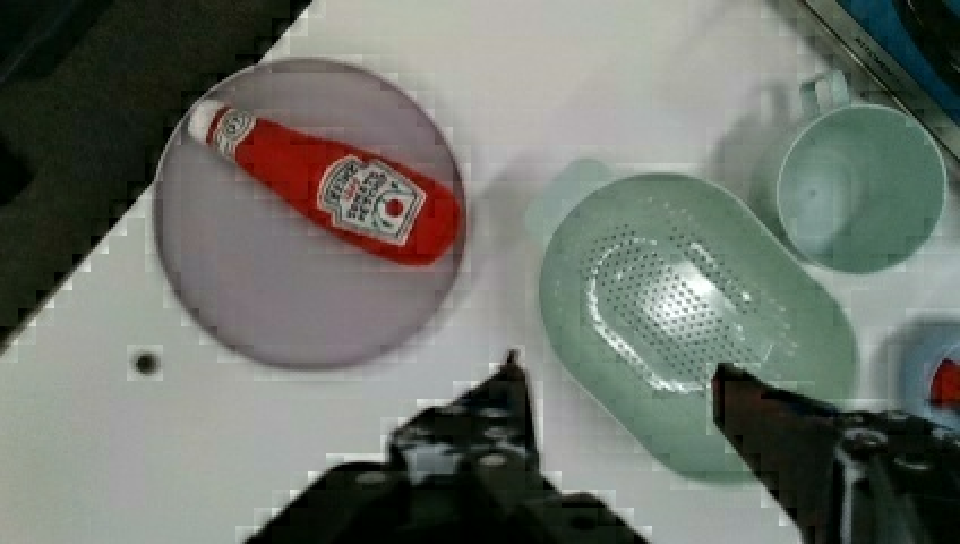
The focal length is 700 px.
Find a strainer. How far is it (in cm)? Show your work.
Location: (691, 341)
Edges: (603, 401), (775, 241)
Size in pixels = sqrt((775 - 603)**2 + (401 - 241)**2) = 235 px
Actual size ~ 17.6 cm
Distance from the camera = focal length * actual size / size in pixels = 700 * 17.6 / 235 = 52.4 cm
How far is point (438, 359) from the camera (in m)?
0.588
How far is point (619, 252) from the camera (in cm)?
55.9
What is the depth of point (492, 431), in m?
0.123
